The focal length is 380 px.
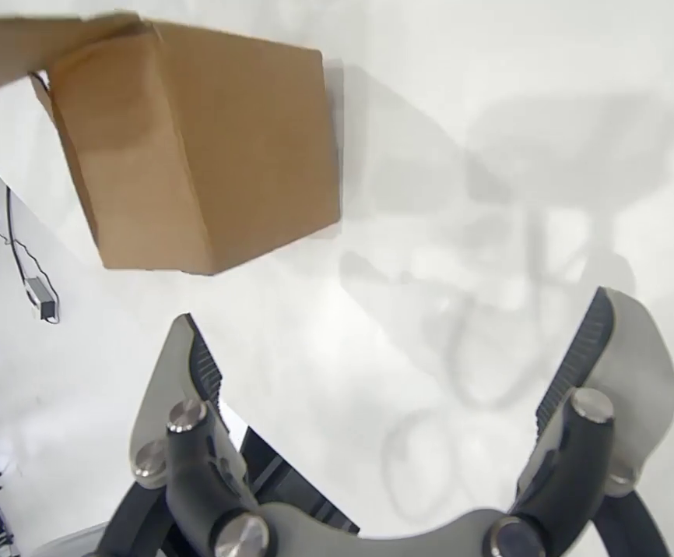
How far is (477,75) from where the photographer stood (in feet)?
0.476

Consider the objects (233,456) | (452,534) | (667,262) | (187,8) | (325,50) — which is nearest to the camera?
(452,534)

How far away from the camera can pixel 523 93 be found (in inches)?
5.36

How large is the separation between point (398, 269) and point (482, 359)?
0.057 metres

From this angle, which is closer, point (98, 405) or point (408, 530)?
point (408, 530)

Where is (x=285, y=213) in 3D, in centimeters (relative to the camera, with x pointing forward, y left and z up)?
(16.5, 1.9, 2.9)

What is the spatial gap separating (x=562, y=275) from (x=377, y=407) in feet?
0.379

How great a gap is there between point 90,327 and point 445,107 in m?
2.323

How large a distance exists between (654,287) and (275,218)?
14.7 centimetres

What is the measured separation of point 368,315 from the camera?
7.66 inches

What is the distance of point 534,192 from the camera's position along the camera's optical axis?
139 millimetres

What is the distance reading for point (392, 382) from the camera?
19.2cm

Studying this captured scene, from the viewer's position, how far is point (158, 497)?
80 millimetres

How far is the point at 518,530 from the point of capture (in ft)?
0.171

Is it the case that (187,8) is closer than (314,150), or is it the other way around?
(314,150)

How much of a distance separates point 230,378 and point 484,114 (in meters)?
0.232

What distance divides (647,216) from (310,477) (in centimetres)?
23.4

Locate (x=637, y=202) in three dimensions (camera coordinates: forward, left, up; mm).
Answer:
(119, -107, 28)

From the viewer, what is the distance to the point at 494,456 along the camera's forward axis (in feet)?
0.542

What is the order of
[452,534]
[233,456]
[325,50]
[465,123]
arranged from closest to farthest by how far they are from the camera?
[452,534]
[233,456]
[465,123]
[325,50]

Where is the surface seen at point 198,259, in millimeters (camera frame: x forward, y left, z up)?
(142, 48, 8)

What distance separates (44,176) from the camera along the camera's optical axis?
39.2 centimetres

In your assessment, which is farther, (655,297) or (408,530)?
(408,530)
